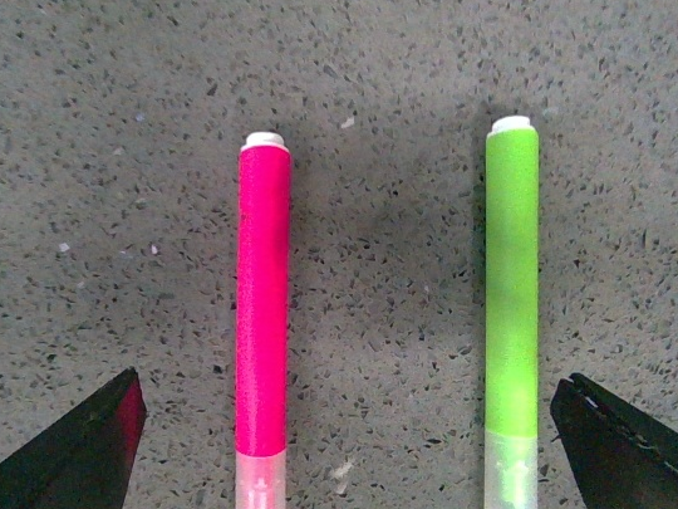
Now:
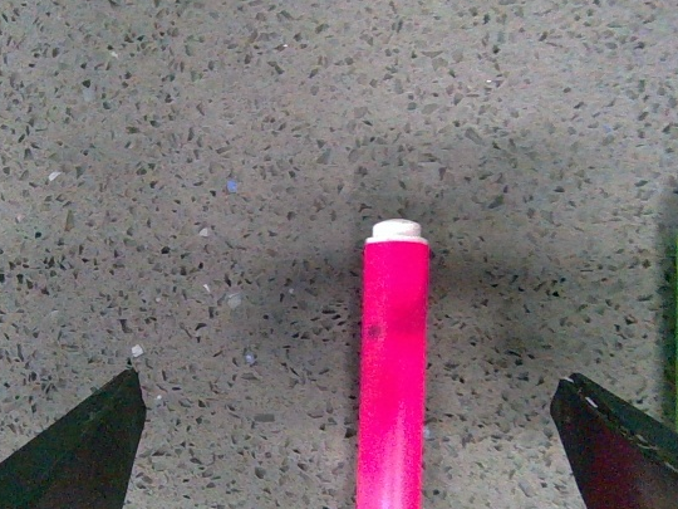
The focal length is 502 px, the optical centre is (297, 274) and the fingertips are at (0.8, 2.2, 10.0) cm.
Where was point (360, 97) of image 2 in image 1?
[240, 43]
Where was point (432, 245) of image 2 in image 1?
[297, 156]
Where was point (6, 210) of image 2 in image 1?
out of view
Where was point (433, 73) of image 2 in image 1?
[298, 23]
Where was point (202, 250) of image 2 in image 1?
[116, 166]
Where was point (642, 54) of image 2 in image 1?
[460, 7]
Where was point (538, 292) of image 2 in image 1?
[381, 191]
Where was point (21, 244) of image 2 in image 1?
out of view
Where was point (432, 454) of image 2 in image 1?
[300, 320]
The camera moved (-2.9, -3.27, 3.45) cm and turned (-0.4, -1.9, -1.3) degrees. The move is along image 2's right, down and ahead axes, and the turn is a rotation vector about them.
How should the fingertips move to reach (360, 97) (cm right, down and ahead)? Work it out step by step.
Match in image 1: (240, 43)
Lens distortion: small
Without the rotation = (240, 43) rotated by (0.4, 1.9, 1.3) degrees = (262, 38)
Disparity in x = 262 - 360 = -98 px
Pixels from centre = 262 - 297 = -35 px
Depth = (focal length · move right - pixels from centre · move ahead) / disparity = (502 · (-2.9) - (-35) · 3.45) / (-98) = (-1455.8 - (-120.75)) / (-98) = -1335.05 / (-98) = 13.6 cm
Right of the camera = (x - centre x) · depth / focal length = (360 - 297) · 13.6 / 502 = 1.7 cm
Down from the camera = (y - centre y) · depth / focal length = (97 - 274) · 13.6 / 502 = -4.8 cm
From the fingertips = (right, down, depth) - fingertips = (1.7, -4.8, 13.6) - (0.8, 2.2, 10.0) = (0.9, -7.0, 3.6) cm
Is that point where the fingertips would close? no
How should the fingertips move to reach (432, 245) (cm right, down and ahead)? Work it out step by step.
Match in image 1: (297, 156)
Lens distortion: small
Without the rotation = (297, 156) rotated by (0.4, 1.9, 1.3) degrees = (316, 152)
Disparity in x = 316 - 432 = -116 px
Pixels from centre = 316 - 297 = 19 px
Depth = (focal length · move right - pixels from centre · move ahead) / disparity = (502 · (-2.9) - 19 · 3.45) / (-116) = (-1455.8 - 65.55) / (-116) = -1521.35 / (-116) = 13.1 cm
Right of the camera = (x - centre x) · depth / focal length = (432 - 297) · 13.1 / 502 = 3.5 cm
Down from the camera = (y - centre y) · depth / focal length = (245 - 274) · 13.1 / 502 = -0.8 cm
From the fingertips = (right, down, depth) - fingertips = (3.5, -0.8, 13.1) - (0.8, 2.2, 10.0) = (2.7, -3.0, 3.1) cm
Is that point where the fingertips would close? no
